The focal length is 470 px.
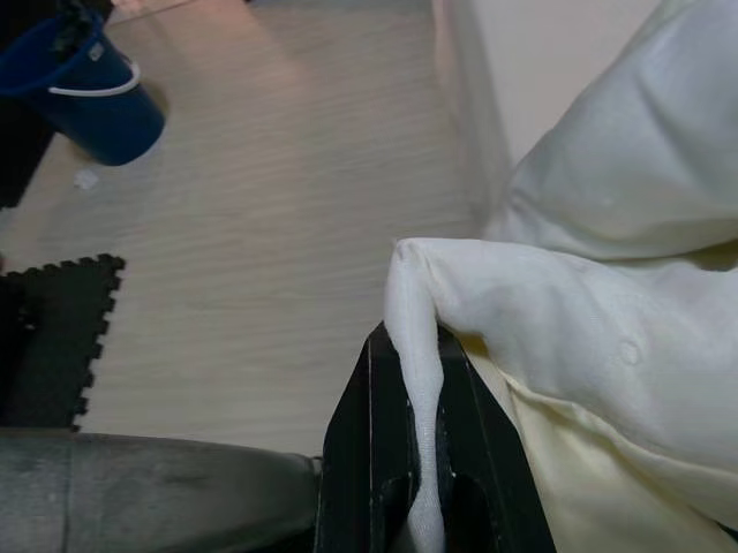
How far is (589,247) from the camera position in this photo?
0.385 ft

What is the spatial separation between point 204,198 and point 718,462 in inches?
40.10

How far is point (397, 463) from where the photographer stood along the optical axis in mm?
66

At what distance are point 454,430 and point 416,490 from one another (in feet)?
0.034

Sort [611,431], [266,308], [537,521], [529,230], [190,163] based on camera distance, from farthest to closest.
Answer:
[190,163]
[266,308]
[529,230]
[611,431]
[537,521]

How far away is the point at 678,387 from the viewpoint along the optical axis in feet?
0.273

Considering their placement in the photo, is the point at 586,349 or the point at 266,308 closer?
the point at 586,349

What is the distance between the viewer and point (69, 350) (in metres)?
0.901

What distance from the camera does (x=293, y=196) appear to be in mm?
939

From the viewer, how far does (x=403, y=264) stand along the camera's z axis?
95mm

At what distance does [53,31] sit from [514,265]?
51.42 inches

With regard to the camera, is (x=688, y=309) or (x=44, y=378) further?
(x=44, y=378)

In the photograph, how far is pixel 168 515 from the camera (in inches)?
8.56

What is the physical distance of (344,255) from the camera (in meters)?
0.858

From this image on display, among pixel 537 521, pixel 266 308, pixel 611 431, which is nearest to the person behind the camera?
pixel 537 521

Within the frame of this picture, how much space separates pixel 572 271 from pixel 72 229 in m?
1.198

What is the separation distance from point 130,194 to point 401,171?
2.042 feet

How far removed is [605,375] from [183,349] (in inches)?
33.85

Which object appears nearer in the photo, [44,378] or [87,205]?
[44,378]

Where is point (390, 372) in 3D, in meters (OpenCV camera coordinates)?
(0.004, 0.017, 0.080)

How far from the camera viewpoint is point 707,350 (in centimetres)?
8.5

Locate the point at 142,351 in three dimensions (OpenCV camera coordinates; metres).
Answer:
(-0.417, 0.147, 0.864)

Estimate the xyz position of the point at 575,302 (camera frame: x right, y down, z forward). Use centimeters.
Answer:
(4.2, 0.6, 9.5)
